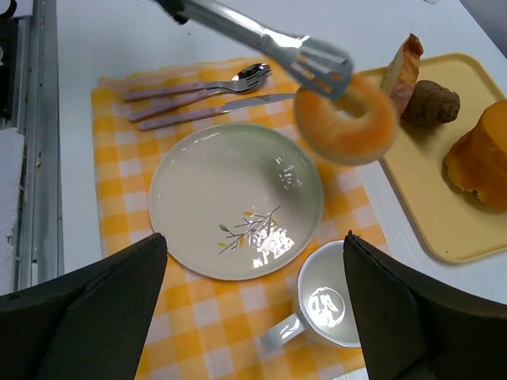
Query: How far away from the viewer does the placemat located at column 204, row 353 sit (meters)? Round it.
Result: 0.33
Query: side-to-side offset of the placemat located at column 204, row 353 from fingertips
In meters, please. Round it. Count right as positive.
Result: -0.06
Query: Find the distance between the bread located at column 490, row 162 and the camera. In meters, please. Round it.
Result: 0.37
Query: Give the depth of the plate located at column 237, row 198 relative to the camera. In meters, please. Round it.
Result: 0.40
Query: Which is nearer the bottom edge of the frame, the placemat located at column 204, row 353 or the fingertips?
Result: the placemat located at column 204, row 353
